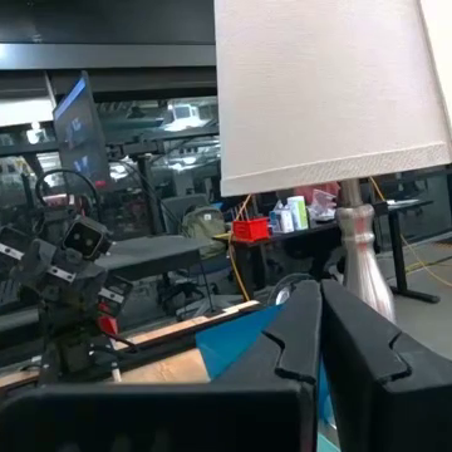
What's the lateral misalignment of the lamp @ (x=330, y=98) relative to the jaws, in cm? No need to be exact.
Measured left/right from the fingertips, the lamp @ (x=330, y=98) sits 2 centimeters to the right.
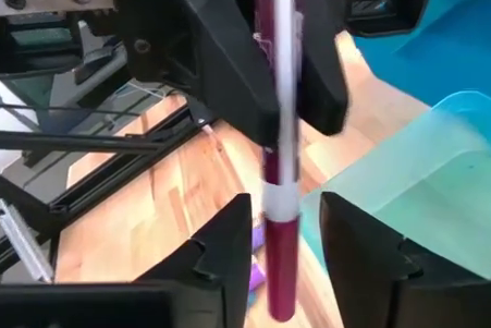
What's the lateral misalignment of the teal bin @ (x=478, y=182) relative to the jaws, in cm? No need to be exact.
Measured left/right from the fingertips, the teal bin @ (x=478, y=182) sits 18 centimeters to the right.
